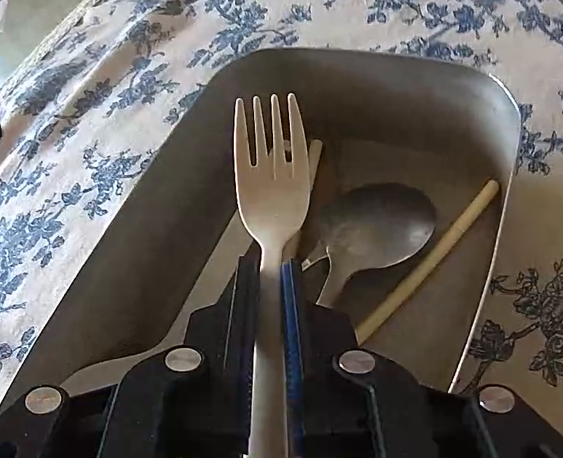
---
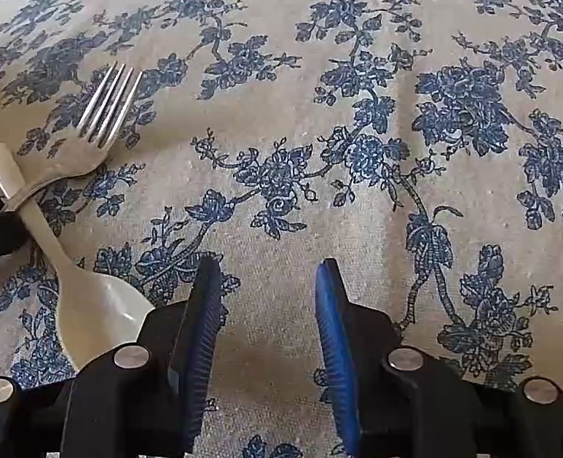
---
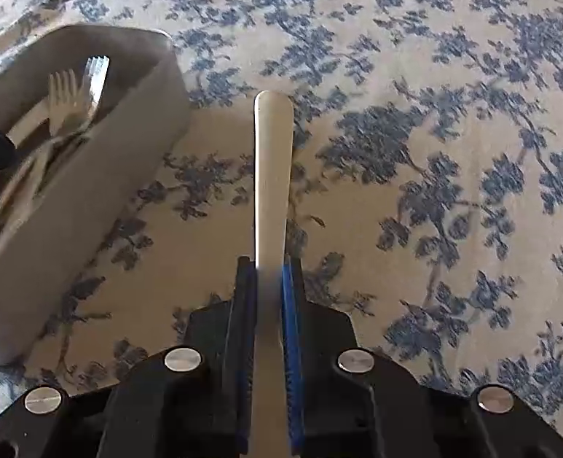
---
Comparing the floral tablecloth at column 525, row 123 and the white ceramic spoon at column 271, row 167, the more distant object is the floral tablecloth.
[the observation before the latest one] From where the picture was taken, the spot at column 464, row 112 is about 192mm away.
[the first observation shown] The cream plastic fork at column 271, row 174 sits 148mm from the camera.
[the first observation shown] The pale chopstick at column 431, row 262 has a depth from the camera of 163mm.
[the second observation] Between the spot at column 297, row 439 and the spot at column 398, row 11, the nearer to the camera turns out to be the spot at column 297, row 439.
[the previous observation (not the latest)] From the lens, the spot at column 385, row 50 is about 219mm away.
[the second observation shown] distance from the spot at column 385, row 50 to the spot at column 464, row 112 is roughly 57mm
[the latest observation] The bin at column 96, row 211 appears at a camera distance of 215mm.
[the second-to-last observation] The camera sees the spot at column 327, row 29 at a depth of 233mm.
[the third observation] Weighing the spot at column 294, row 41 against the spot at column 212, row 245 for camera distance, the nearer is the spot at column 212, row 245.
